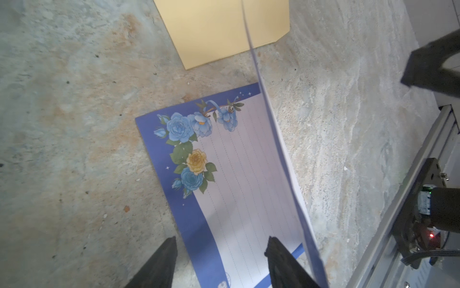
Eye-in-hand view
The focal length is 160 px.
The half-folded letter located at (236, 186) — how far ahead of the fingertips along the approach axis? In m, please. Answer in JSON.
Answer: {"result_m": 0.053}
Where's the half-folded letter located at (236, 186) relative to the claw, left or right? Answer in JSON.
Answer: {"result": "right"}
